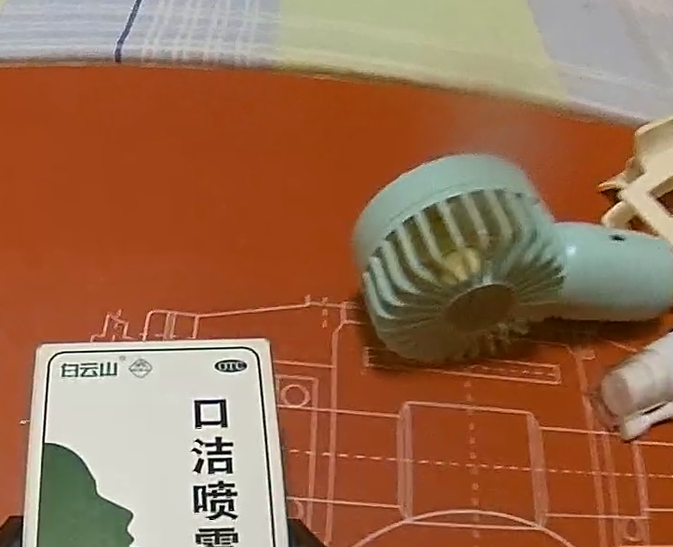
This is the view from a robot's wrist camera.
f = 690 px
Which is nearer to us in this shot, point 90,491 or point 625,243? Answer in a sentence. The nearer one is point 90,491.
What's the camera depth reading for point 159,259? Answer in a sentence. The camera is 0.236 m from point 159,259.
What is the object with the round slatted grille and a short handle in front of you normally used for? It is normally used to blow air to cool a person down.
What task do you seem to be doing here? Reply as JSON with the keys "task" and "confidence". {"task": "handling or moving a small white and green box on a tabletop with other items", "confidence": "low"}
Nearer to camera: point 369,449, or the spot at 81,192? Answer in a sentence. That's point 369,449.
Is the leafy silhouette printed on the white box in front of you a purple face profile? No, the face profile printed on the white box is dark green.
